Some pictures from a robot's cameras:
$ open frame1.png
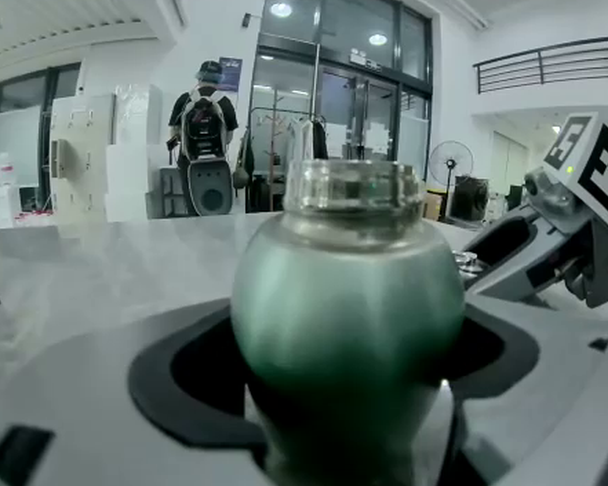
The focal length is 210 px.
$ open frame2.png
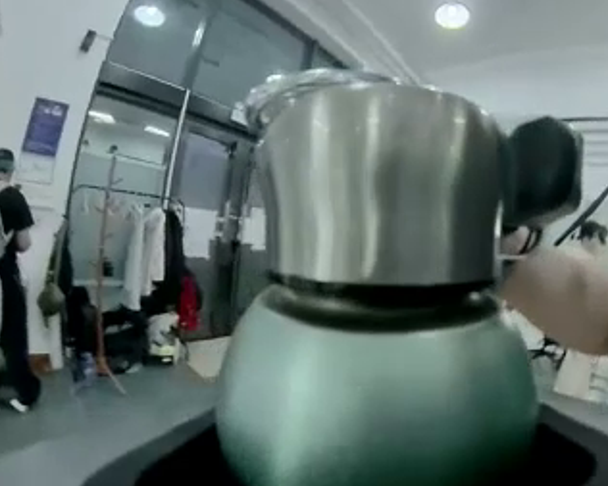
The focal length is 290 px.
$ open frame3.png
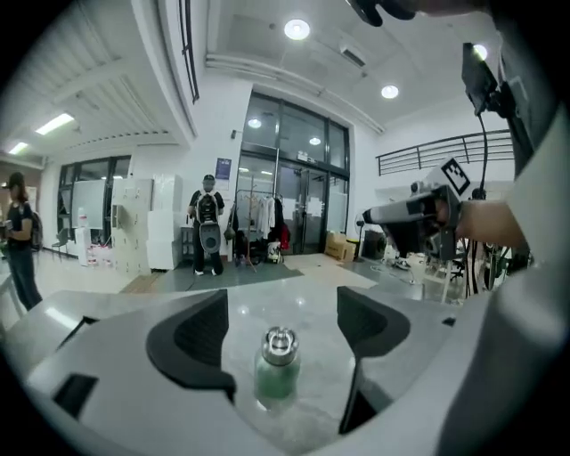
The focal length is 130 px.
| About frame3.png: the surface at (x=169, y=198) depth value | 1.9 m. |
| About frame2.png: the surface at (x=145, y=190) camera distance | 2.8 m. |
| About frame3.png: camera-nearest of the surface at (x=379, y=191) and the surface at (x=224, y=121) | The surface at (x=224, y=121). |
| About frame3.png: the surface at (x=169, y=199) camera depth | 1.9 m. |
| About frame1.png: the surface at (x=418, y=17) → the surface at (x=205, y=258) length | 5.8 m. |
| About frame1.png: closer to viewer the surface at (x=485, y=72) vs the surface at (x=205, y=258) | The surface at (x=205, y=258). |
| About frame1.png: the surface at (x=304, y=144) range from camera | 2.4 m. |
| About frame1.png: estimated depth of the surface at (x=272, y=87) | 2.5 m. |
